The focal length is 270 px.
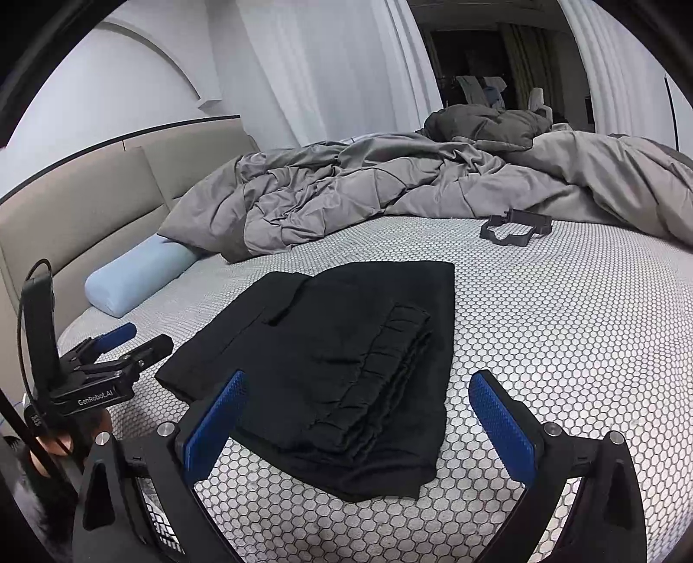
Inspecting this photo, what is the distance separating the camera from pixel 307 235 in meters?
0.70

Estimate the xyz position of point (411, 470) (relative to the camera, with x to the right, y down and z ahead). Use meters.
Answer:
(0.035, 0.112, 0.143)

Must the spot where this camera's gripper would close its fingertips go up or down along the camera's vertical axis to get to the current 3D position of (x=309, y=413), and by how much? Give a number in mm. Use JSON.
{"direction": "down", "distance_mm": 48}

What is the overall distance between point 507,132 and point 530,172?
0.512 feet

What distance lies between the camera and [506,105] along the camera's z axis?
2.43 m

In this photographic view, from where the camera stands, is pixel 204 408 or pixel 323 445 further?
pixel 323 445

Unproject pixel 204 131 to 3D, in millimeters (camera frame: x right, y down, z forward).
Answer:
(-1082, -1170, 1382)

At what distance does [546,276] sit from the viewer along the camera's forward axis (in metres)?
0.30

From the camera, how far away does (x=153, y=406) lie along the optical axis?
0.847ft

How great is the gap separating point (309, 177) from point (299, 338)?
2.606ft

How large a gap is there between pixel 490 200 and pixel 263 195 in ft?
2.33

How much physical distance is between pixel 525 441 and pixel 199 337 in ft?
1.24

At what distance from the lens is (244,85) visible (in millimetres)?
1434

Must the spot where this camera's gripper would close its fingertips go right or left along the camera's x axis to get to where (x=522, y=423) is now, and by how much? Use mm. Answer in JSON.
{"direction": "right", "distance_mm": 53}

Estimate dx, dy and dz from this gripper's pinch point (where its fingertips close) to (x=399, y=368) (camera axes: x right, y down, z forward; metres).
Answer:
(0.031, 0.018, 0.067)

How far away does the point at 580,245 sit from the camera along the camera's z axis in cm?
35.5

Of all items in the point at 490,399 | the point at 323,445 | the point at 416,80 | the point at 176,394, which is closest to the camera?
the point at 490,399

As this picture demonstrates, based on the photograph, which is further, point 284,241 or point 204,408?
point 284,241

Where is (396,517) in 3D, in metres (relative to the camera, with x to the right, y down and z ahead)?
(0.025, 0.141, 0.125)

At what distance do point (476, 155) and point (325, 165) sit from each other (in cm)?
53.6

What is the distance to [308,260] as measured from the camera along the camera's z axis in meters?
0.60

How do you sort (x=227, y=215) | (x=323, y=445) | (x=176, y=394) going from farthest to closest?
(x=227, y=215) → (x=176, y=394) → (x=323, y=445)

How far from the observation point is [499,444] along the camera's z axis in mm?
76

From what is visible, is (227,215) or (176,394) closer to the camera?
(176,394)

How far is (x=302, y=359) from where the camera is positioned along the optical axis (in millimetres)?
228

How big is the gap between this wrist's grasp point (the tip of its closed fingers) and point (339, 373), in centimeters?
8.0

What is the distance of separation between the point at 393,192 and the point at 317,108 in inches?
55.46
